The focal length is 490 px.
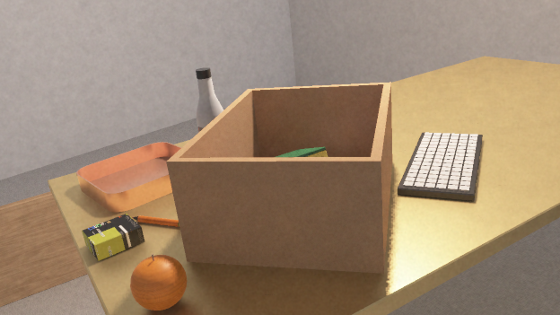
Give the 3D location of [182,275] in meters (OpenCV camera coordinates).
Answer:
(-0.130, 0.157, 0.645)

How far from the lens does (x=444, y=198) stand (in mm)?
860

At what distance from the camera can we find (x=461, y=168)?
933 millimetres

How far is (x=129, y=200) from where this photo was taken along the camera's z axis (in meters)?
0.942

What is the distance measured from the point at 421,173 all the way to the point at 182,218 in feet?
1.524

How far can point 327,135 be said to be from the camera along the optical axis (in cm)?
103.3

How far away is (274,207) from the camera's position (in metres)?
0.680

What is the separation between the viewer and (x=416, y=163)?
96.9cm

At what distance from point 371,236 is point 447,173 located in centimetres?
32.4

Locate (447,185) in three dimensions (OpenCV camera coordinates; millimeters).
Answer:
(299, 50, 876)

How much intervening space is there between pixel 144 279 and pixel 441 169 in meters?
0.592

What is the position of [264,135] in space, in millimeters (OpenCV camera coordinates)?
(-35, -47, 1069)

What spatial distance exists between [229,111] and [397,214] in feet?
1.154

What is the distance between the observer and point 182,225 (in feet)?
2.396

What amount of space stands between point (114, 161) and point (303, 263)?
612 mm

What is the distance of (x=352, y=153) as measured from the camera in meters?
1.036

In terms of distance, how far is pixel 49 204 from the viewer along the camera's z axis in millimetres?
1869
